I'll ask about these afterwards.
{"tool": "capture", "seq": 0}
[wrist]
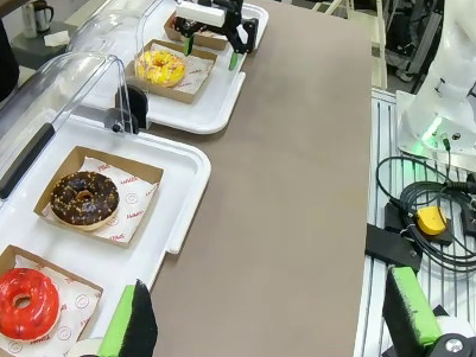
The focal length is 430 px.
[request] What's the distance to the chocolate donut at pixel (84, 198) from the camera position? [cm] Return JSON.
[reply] {"result_cm": 55.4}
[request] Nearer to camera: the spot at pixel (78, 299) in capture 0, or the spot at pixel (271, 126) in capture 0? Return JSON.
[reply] {"result": "spot at pixel (78, 299) in capture 0"}
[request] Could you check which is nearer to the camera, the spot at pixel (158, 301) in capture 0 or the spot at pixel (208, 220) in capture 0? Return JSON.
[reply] {"result": "spot at pixel (158, 301) in capture 0"}
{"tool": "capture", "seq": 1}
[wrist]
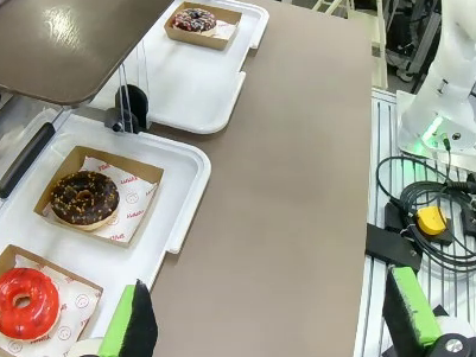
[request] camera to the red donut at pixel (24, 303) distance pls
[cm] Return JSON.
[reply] {"result_cm": 44.8}
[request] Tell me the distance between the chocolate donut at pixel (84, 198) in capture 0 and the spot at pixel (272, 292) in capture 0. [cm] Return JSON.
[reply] {"result_cm": 27.7}
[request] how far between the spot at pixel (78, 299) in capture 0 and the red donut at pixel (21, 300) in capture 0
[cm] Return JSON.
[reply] {"result_cm": 7.0}
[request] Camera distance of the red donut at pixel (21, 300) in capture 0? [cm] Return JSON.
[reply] {"result_cm": 45.0}
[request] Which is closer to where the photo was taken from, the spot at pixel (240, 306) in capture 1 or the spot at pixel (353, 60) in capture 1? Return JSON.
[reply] {"result": "spot at pixel (240, 306) in capture 1"}
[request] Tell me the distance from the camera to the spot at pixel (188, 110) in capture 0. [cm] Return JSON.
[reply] {"result_cm": 72.3}
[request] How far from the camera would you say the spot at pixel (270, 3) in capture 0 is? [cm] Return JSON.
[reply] {"result_cm": 102.9}
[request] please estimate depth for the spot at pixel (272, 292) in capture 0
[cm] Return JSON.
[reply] {"result_cm": 54.0}
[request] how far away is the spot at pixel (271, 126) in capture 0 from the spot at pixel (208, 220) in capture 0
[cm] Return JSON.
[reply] {"result_cm": 22.9}
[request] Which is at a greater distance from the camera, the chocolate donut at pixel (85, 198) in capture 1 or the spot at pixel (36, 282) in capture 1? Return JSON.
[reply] {"result": "chocolate donut at pixel (85, 198) in capture 1"}
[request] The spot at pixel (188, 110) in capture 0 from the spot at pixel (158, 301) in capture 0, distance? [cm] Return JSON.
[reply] {"result_cm": 34.2}
